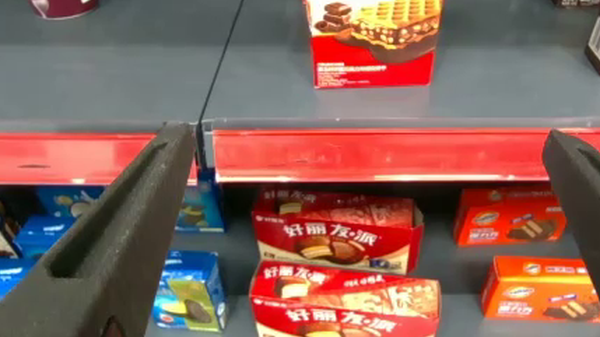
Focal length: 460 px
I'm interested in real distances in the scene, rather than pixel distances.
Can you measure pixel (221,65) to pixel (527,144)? 262 millimeters
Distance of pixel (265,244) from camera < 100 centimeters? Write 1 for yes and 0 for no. 1
